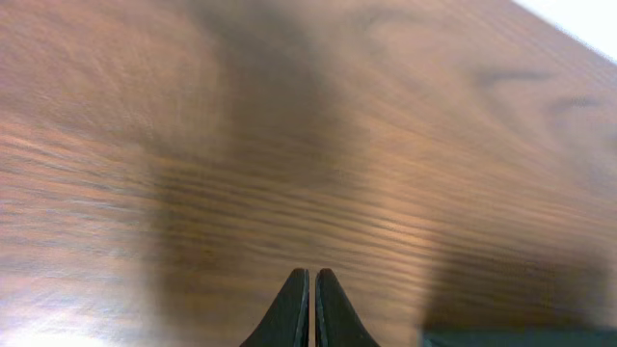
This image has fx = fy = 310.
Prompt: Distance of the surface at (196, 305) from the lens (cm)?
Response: Somewhere near 13.5 centimetres.

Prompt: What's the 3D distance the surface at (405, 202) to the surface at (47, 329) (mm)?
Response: Roughly 176 millimetres.

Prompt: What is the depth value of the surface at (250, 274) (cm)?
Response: Roughly 14.6 centimetres.

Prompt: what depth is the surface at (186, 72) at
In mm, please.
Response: Around 145 millimetres.

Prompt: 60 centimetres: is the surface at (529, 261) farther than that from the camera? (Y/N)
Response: N

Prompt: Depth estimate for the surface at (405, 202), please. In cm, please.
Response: The camera is 18.9 centimetres from the surface at (405, 202).

